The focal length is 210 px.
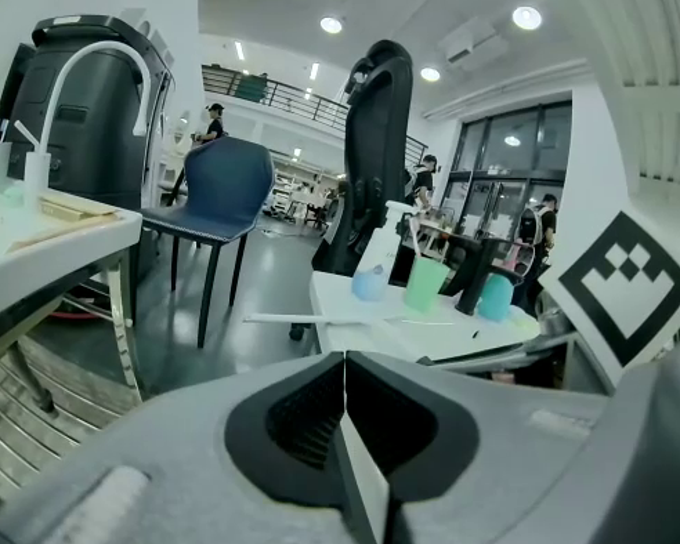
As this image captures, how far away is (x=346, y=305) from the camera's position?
310mm

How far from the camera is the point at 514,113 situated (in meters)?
3.35

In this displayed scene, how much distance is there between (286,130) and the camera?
460.2 cm

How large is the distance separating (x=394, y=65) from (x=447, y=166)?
6.18m

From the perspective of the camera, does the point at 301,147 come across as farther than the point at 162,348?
Yes

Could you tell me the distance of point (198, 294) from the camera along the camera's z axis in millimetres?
978

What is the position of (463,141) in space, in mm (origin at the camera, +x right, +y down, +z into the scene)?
(3634, -3774, 4840)

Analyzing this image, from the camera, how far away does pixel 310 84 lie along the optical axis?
4357 mm

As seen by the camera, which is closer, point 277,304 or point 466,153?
point 277,304

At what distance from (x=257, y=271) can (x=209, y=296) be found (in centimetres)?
92.7

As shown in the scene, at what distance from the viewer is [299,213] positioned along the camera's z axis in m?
4.72

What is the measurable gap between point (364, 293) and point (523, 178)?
209.39 inches

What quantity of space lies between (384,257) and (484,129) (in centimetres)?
663.9

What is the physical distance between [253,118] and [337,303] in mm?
5966

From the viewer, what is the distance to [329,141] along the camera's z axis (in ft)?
16.23

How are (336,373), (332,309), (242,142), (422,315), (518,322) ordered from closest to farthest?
(336,373) < (332,309) < (422,315) < (518,322) < (242,142)

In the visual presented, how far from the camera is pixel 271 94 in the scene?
411.8 cm

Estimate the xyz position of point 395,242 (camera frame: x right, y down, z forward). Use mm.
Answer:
(90, -48, 327)

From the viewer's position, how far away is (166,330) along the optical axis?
0.68 meters

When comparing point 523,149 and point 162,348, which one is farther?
point 523,149

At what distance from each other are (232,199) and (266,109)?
17.180 ft

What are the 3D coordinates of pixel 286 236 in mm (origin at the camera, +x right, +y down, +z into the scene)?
(-760, -496, 2893)

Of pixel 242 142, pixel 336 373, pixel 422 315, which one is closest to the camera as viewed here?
pixel 336 373
